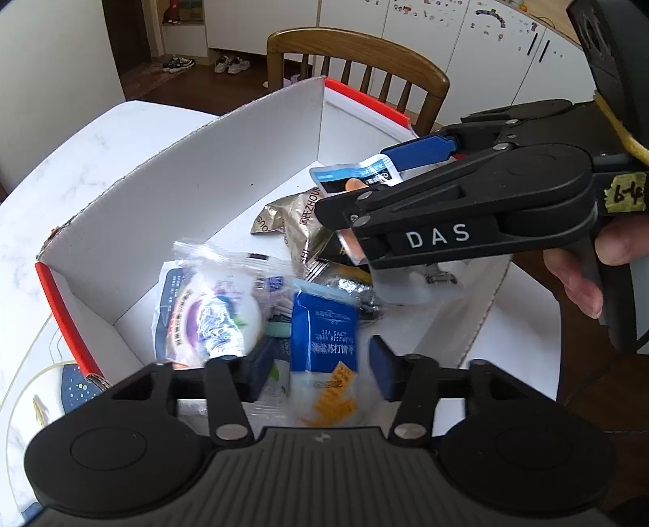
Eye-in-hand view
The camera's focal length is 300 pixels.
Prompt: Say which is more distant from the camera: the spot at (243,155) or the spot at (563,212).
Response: spot at (243,155)

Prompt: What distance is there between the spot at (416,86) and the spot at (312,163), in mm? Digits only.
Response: 1533

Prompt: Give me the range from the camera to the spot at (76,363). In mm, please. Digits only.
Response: 194

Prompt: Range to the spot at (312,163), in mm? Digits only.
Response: 327

